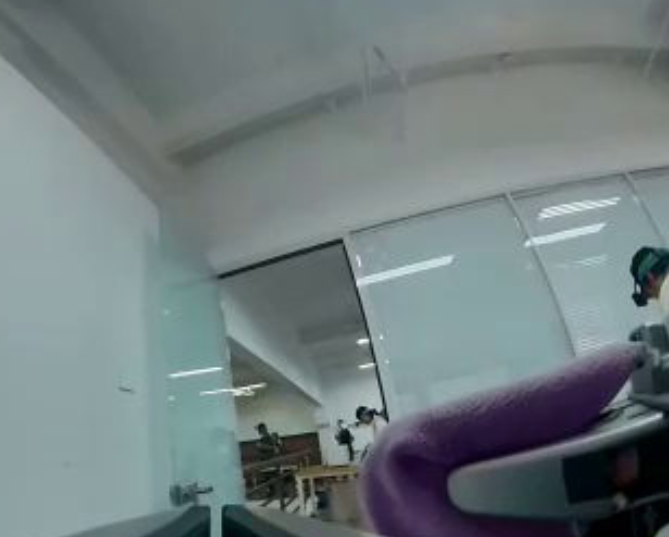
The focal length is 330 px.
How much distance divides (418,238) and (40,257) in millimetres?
2055

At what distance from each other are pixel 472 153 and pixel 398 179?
23.05 inches

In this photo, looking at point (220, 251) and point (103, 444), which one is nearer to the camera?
point (103, 444)

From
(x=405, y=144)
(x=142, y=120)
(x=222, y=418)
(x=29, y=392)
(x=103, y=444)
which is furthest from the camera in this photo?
(x=405, y=144)

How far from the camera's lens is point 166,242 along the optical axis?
163.5 cm

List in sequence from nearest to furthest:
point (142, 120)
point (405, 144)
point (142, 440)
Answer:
point (142, 440) → point (142, 120) → point (405, 144)

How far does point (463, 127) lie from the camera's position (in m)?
2.54

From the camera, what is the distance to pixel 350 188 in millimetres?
2404

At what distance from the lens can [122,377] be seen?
95.5 centimetres

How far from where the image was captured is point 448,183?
2361mm

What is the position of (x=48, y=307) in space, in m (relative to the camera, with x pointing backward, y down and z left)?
(-0.713, 0.075, 0.820)

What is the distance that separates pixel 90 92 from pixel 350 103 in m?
1.86

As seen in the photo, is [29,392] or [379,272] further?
[379,272]

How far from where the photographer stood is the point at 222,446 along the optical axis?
4.926ft

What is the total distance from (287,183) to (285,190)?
5.8cm

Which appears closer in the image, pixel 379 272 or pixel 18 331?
pixel 18 331

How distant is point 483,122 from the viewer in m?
2.55

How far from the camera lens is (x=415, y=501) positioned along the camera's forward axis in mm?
143

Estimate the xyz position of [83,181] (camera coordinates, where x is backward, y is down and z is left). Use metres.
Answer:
(-1.075, -0.413, 0.958)

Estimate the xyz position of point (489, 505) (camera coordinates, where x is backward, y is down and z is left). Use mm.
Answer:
(-128, 99, -78)

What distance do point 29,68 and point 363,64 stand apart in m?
2.06

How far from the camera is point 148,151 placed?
2.10 m

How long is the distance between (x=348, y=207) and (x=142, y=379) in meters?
1.73
